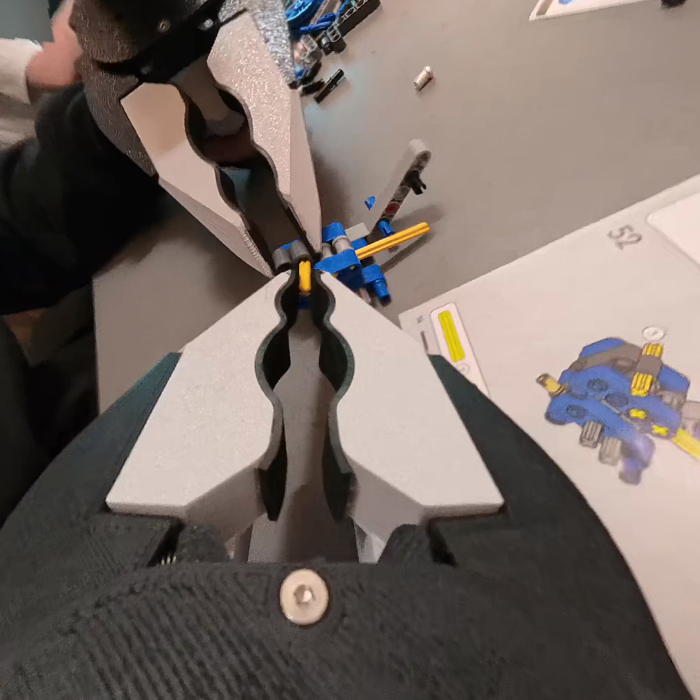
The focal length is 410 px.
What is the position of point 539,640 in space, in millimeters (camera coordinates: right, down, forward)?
(21, 32, 52)

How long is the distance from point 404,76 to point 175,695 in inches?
10.36

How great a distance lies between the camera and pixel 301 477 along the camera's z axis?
164 mm

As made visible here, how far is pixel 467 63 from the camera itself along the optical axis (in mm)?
199

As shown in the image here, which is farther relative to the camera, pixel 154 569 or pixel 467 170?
pixel 467 170

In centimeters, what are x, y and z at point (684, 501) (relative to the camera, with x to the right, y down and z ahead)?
(6.8, 3.0, 9.6)

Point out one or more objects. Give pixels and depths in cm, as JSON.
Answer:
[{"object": "assembly", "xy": [349, 255], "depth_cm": 15.9}]

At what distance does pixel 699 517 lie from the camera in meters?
0.094

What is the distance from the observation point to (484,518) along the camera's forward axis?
68 mm

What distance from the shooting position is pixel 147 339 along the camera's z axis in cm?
25.5

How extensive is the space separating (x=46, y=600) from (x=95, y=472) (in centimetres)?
1.9

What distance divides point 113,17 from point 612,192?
0.208 metres

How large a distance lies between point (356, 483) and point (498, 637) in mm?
28

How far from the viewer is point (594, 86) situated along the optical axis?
16.0 cm

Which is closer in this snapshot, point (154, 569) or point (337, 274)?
point (154, 569)

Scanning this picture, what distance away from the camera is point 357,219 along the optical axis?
19.8cm

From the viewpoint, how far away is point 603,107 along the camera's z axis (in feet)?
0.511
